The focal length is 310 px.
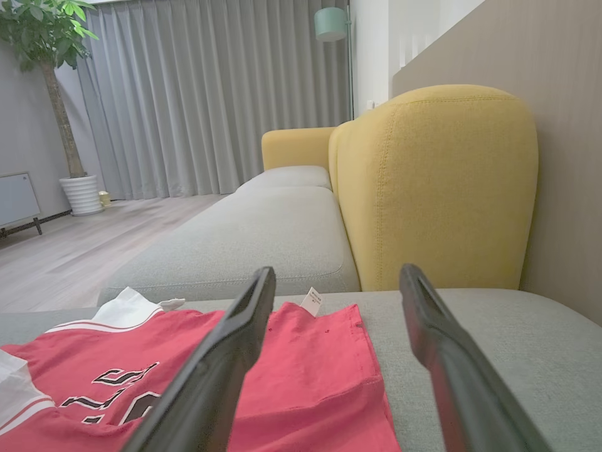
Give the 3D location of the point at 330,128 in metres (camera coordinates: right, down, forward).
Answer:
(0.275, -0.877, 2.856)

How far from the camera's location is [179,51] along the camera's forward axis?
3.538 metres

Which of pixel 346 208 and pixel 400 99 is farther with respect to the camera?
pixel 346 208

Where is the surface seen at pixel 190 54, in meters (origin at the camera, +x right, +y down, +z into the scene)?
(-1.160, -1.821, 3.542)

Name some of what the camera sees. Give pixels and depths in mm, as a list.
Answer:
- garment (301, 376): 276 mm

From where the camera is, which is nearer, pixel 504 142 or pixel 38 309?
pixel 504 142

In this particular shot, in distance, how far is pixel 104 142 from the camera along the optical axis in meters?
3.809

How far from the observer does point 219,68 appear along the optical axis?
11.669 ft

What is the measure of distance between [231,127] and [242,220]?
3039 millimetres

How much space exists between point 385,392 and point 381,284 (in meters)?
0.340

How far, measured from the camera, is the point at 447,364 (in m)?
0.066

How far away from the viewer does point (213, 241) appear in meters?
0.785

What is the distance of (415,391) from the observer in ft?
0.837

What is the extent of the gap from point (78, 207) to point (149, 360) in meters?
3.575

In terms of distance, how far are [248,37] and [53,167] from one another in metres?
2.327

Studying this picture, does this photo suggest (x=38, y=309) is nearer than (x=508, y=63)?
No

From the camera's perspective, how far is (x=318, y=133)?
2.796 m

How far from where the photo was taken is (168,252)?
2.495 feet
